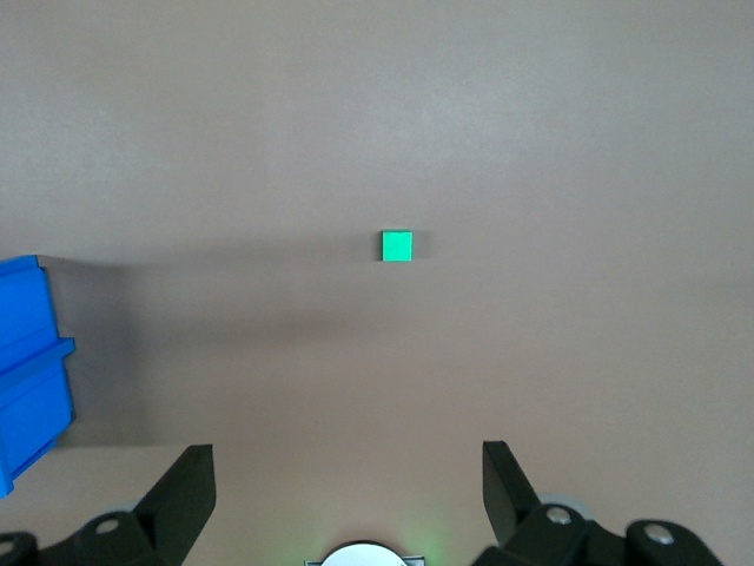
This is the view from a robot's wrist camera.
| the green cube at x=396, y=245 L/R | right |
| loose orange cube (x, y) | no loose orange cube visible |
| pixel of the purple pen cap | not found |
